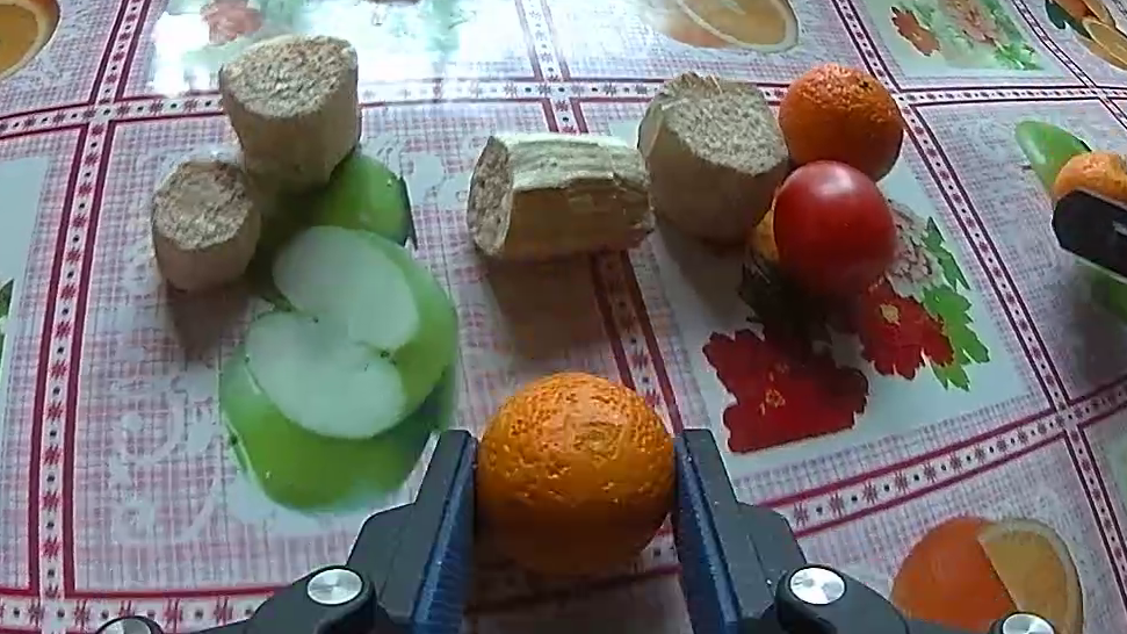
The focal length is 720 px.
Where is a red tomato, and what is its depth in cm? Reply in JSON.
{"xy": [837, 235], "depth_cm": 15.4}
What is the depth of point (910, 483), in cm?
14.7
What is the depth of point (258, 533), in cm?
11.3
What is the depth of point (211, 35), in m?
0.177
